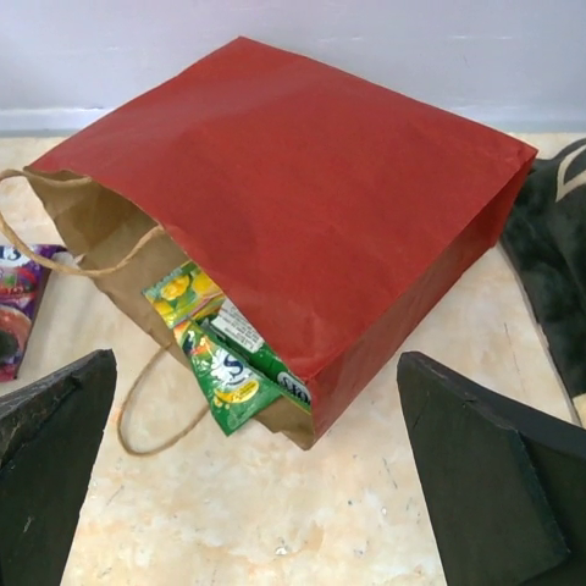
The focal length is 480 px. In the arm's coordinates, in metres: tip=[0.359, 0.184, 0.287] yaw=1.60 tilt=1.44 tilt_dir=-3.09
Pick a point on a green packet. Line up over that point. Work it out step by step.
Green packet: pixel (237, 391)
Spot straight below the gripper: (314, 503)
Offset right in the image ≈ -0.059 m
Offset up in the image ≈ 0.085 m
Image right, in the arm's axes = (cos(yaw), sin(yaw)) = (cos(1.60), sin(1.60)) = (-0.029, 1.000)
Image up, in the arm's axes = (-sin(yaw), cos(yaw)) = (-1.000, -0.029)
Move = offset right × image right + offset up × image up = -0.059 × (-0.029, 1.000) + 0.085 × (-1.000, -0.029) = (-0.083, -0.061) m
Goal = tip + move = (0.359, 0.184) + (-0.083, -0.061) = (0.276, 0.123) m
Length of the move = √((-0.083)² + (-0.061)²) = 0.103 m
Lined up already (within 0.02 m)? 0.103 ≥ 0.02, so no
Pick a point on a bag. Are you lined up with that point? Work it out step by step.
Bag: pixel (335, 200)
Spot straight below the gripper: (314, 503)
Offset right in the image ≈ 0.033 m
Offset up in the image ≈ 0.154 m
Image right, in the arm's axes = (cos(yaw), sin(yaw)) = (cos(1.60), sin(1.60)) = (-0.029, 1.000)
Image up, in the arm's axes = (-sin(yaw), cos(yaw)) = (-1.000, -0.029)
Move = offset right × image right + offset up × image up = 0.033 × (-0.029, 1.000) + 0.154 × (-1.000, -0.029) = (-0.155, 0.029) m
Goal = tip + move = (0.359, 0.184) + (-0.155, 0.029) = (0.204, 0.213) m
Length of the move = √((-0.155)² + 0.029²) = 0.158 m
Lined up (within 0.02 m)? 0.158 ≥ 0.02, so no
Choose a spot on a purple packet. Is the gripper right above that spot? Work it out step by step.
Purple packet: pixel (1, 283)
Spot straight below the gripper: (314, 503)
Offset right in the image ≈ -0.302 m
Offset up in the image ≈ 0.206 m
Image right, in the arm's axes = (cos(yaw), sin(yaw)) = (cos(1.60), sin(1.60)) = (-0.029, 1.000)
Image up, in the arm's axes = (-sin(yaw), cos(yaw)) = (-1.000, -0.029)
Move = offset right × image right + offset up × image up = -0.302 × (-0.029, 1.000) + 0.206 × (-1.000, -0.029) = (-0.197, -0.308) m
Goal = tip + move = (0.359, 0.184) + (-0.197, -0.308) = (0.162, -0.124) m
Length of the move = √((-0.197)² + (-0.308)²) = 0.366 m
Lined up (within 0.02 m)? 0.366 ≥ 0.02, so no
